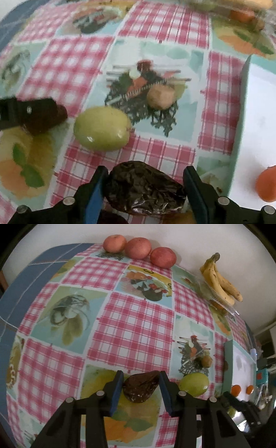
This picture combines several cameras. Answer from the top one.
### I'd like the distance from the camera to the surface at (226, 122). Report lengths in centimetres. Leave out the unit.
14.7

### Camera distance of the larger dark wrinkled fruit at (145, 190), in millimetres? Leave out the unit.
91

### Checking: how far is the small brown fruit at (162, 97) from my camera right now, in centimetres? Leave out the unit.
14.4

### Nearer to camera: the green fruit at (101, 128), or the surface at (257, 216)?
surface at (257, 216)

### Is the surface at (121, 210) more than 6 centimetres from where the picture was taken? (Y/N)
Y

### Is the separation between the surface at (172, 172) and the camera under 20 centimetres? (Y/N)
Y

